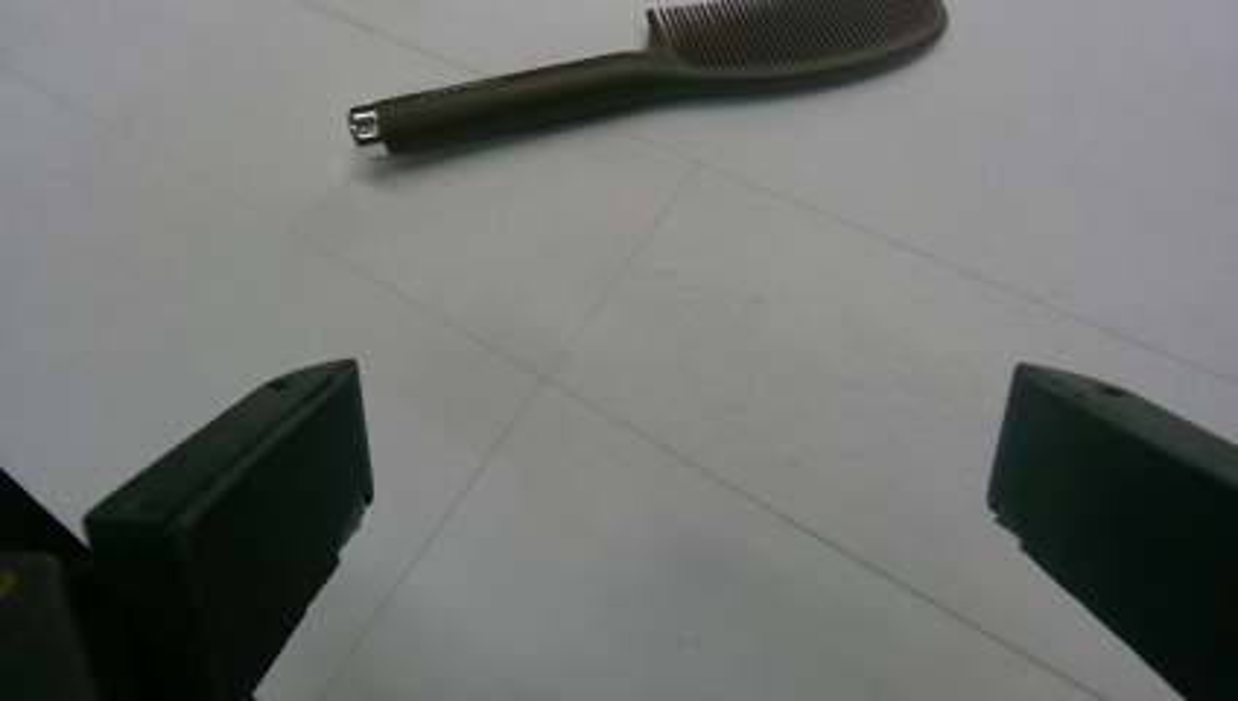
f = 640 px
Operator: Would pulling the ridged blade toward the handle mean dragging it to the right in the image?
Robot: no
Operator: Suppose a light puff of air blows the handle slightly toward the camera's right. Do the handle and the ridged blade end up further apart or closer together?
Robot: closer together
